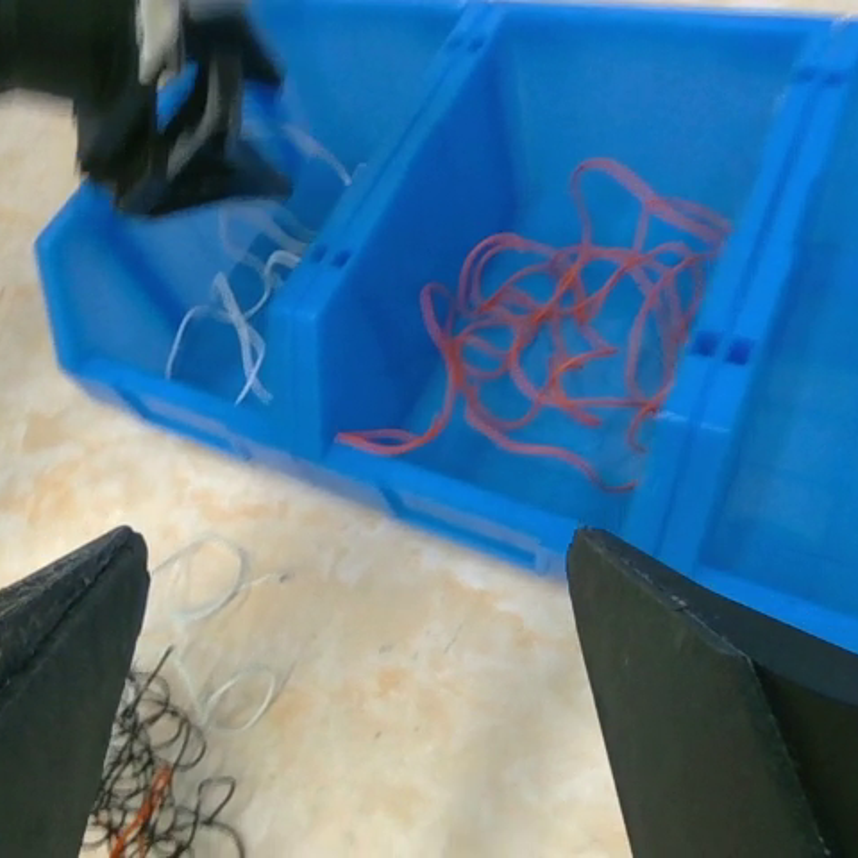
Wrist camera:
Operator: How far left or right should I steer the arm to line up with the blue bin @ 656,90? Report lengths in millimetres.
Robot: My estimate is 134 millimetres to the right.
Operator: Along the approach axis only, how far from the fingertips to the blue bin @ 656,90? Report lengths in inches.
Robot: Still 10.8 inches.
